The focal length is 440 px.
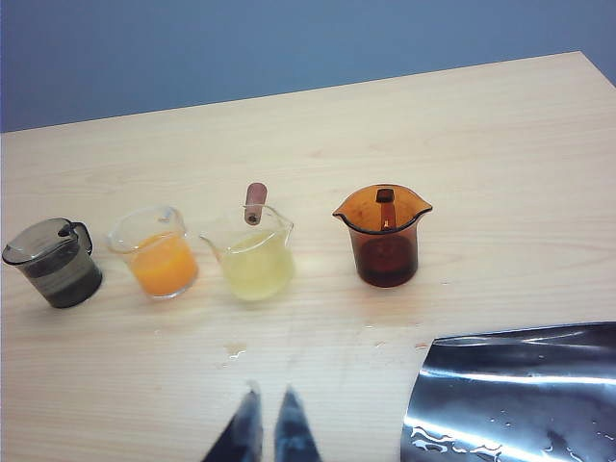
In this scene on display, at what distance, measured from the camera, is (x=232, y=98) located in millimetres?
698

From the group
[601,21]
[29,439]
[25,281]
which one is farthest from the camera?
[601,21]

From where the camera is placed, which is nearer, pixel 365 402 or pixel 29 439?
pixel 365 402

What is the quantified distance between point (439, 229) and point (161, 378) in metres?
0.26

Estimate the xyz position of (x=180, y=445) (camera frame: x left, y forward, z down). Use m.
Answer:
(0.084, 0.279, 0.137)

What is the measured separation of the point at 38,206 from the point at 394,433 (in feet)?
1.67

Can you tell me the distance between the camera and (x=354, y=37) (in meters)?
0.62

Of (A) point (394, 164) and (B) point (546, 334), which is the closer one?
(B) point (546, 334)

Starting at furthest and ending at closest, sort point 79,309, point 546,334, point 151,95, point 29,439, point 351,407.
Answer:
1. point 151,95
2. point 79,309
3. point 29,439
4. point 351,407
5. point 546,334

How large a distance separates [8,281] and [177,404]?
0.27 m

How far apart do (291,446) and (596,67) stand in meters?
0.58

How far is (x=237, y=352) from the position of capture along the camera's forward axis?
324 mm

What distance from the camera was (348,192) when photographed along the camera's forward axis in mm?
450

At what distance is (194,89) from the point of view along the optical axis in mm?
697

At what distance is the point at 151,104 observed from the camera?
2.367 ft

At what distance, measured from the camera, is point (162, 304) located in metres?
0.38

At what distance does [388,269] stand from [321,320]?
0.210ft

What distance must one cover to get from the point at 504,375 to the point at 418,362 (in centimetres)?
5.4

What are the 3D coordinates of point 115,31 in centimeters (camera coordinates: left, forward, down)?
(29.1, 64.9, -29.3)

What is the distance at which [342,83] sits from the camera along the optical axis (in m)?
0.66

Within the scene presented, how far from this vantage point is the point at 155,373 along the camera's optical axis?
1.064 ft

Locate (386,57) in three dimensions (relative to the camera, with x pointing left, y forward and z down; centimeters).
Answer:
(-10.5, 63.3, -24.9)

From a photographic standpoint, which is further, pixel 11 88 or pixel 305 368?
pixel 11 88
